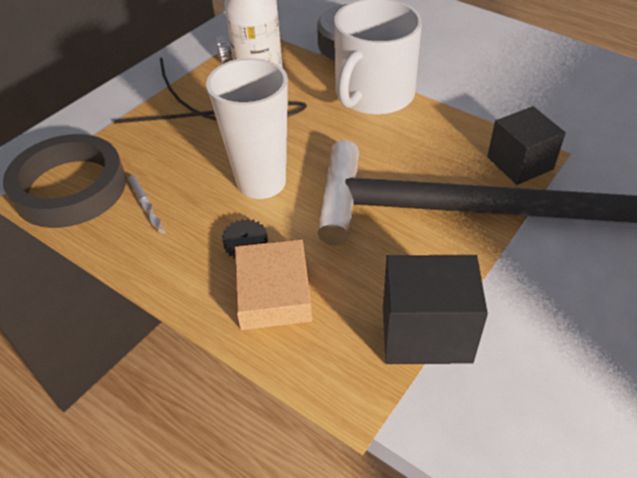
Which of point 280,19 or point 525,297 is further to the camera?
point 280,19

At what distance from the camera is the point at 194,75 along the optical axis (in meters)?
0.725

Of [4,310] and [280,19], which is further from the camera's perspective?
[4,310]

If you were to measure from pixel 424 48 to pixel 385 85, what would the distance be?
5.69 inches

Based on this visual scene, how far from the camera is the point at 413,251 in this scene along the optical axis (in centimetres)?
53.9

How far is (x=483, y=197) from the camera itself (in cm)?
54.7

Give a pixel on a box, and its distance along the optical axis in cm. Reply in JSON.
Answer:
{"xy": [433, 309], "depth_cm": 41.7}

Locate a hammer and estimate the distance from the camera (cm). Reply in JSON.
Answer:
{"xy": [463, 198], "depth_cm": 54.9}

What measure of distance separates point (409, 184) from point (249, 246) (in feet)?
0.503

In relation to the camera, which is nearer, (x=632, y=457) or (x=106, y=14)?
(x=632, y=457)

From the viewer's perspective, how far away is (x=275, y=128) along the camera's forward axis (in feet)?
1.736

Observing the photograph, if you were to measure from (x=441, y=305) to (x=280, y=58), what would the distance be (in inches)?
15.67

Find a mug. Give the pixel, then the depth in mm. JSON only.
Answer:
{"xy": [376, 62], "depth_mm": 621}

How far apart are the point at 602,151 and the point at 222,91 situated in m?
0.378

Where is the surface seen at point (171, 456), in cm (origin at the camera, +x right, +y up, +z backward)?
(-28.8, -42.8, -125.3)

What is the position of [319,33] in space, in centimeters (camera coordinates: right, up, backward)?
(0.2, 23.7, -72.5)

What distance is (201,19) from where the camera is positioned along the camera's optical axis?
1.148m

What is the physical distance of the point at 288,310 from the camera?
0.479 m

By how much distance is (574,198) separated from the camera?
0.540 meters

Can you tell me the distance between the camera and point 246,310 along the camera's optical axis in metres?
0.476
